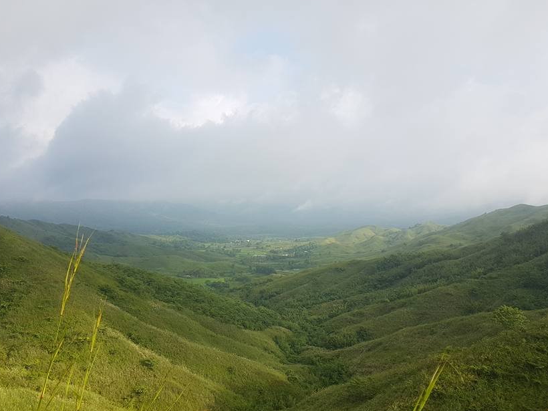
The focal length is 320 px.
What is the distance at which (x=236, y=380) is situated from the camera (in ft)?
170

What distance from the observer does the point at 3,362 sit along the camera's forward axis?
101 ft

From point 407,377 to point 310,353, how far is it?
145 feet

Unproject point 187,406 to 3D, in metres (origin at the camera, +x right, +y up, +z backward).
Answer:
(-10.49, -24.26, -37.90)

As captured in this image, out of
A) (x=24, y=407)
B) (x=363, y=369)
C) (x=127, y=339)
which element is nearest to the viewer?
(x=24, y=407)

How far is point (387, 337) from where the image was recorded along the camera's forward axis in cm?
7367

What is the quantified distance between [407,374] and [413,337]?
108 ft

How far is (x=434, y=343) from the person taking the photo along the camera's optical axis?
6195cm

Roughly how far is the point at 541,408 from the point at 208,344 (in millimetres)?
53402

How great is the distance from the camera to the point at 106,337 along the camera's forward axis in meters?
43.3

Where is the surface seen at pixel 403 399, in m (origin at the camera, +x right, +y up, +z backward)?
(12.59, -19.07, -32.07)

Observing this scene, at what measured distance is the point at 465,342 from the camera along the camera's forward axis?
186 ft

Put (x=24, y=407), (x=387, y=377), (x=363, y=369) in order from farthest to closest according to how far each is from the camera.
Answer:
1. (x=363, y=369)
2. (x=387, y=377)
3. (x=24, y=407)

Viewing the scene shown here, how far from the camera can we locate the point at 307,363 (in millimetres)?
73113

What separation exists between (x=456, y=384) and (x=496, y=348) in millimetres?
8085

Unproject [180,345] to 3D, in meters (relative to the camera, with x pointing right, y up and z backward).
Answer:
(-16.67, -24.71, -55.59)

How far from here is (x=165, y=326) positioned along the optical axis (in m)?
65.0

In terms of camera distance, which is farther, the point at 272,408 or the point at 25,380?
the point at 272,408

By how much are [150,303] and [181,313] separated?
25.5 feet

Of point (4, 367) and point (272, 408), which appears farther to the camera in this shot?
point (272, 408)

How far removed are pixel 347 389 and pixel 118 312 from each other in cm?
4189

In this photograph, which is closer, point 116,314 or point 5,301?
point 5,301

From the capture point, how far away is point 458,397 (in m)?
29.5
